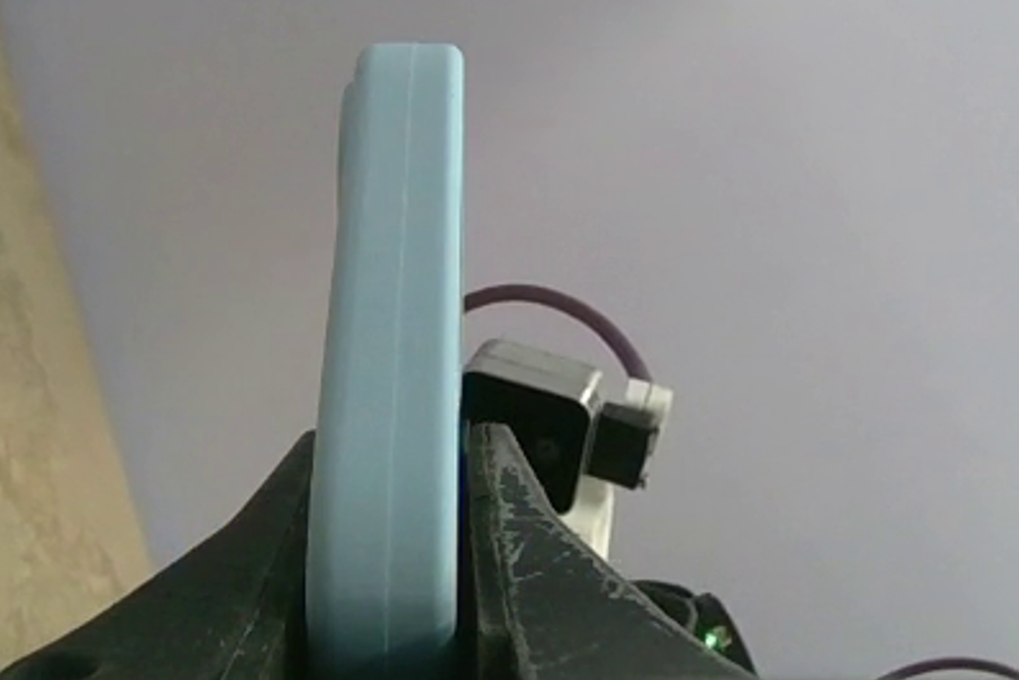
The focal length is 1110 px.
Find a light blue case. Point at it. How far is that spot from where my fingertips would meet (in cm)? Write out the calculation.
Where the fingertips would meet: at (412, 449), depth ≈ 14.8 cm
Light blue case: at (388, 386), depth ≈ 9.7 cm
Forward = object depth − fingertip depth = 9.7 − 14.8 = -5.1 cm
Right of the fingertips ≈ 0.1 cm
Down from the fingertips ≈ -1.4 cm
Straight-line distance = √(forward² + right² + down²) = √((-5.1)² + 0.1² + (-1.4)²) = 5.3 cm
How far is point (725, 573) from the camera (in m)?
0.83
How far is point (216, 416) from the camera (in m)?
0.86
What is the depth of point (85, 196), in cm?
90.1
